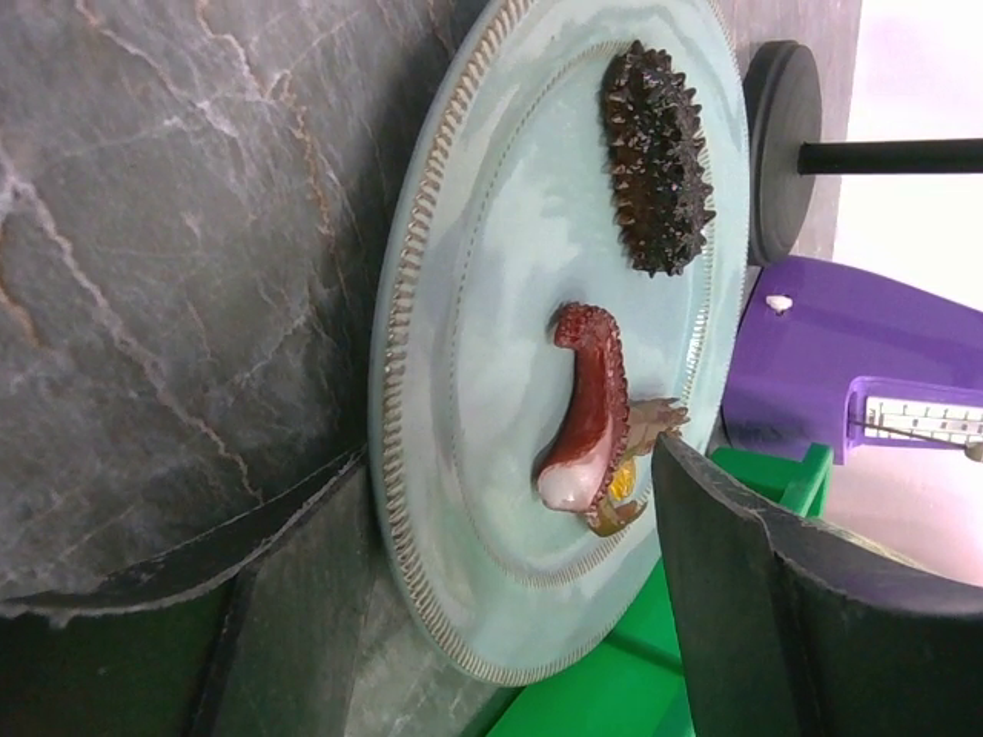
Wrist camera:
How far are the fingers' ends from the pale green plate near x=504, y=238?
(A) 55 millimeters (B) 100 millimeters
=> A
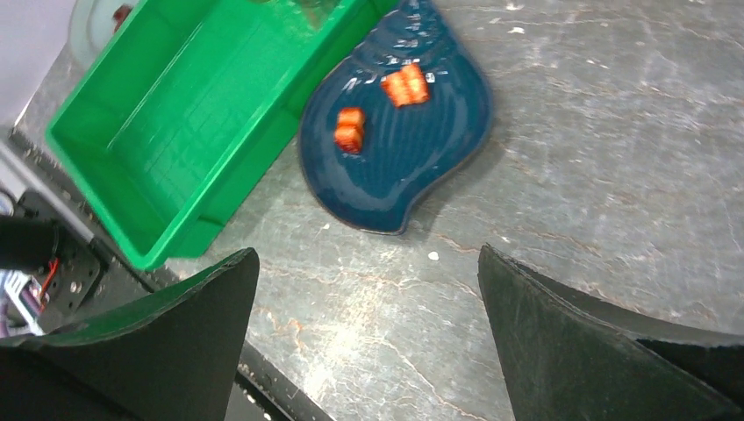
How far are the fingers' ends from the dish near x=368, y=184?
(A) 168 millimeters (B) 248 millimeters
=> A
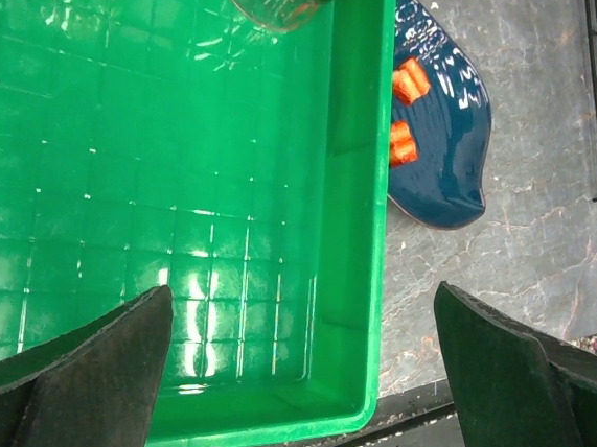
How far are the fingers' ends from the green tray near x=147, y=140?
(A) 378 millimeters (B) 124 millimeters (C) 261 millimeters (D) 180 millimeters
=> D
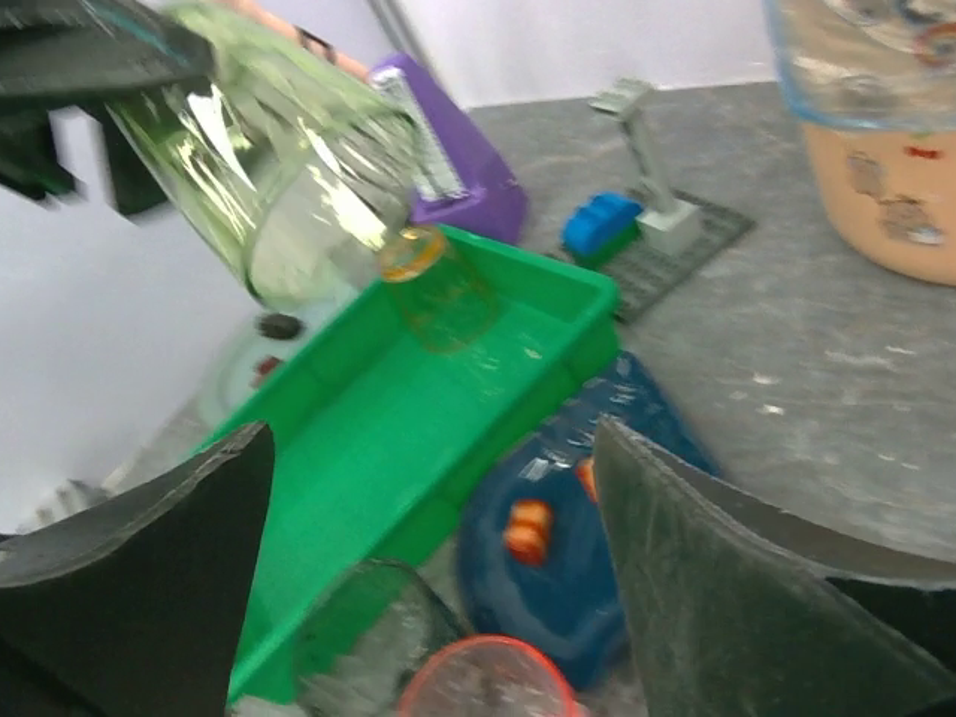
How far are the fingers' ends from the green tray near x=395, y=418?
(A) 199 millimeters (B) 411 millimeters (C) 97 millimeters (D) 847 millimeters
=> B
